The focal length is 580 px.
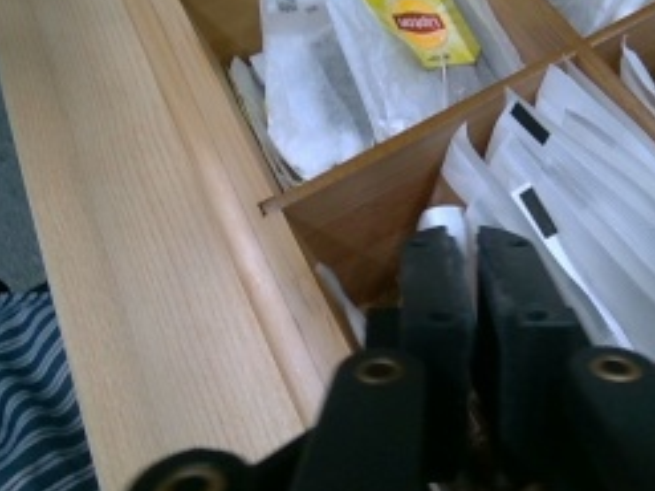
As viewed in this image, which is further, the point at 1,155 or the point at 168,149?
the point at 1,155

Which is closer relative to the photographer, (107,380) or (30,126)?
(107,380)

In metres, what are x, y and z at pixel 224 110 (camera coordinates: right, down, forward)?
(-0.021, -0.028, 0.123)

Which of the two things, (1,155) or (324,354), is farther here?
(1,155)

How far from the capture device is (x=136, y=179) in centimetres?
21.8

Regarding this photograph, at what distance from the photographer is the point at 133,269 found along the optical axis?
20.3cm

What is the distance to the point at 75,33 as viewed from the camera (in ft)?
0.84

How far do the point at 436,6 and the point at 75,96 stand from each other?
6.31 inches

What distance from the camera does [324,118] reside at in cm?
13.6

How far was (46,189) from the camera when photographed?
0.23 m

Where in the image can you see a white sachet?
(441, 221)

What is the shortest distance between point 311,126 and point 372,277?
3.9 centimetres

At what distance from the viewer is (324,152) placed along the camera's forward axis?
0.439 ft

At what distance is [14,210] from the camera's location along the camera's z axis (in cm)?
106.1

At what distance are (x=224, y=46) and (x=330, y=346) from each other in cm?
9.4

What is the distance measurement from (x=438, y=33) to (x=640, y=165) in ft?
0.21

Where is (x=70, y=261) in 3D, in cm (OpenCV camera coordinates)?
(-8.6, 0.5, 21.1)

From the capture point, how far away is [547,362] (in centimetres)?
6.5
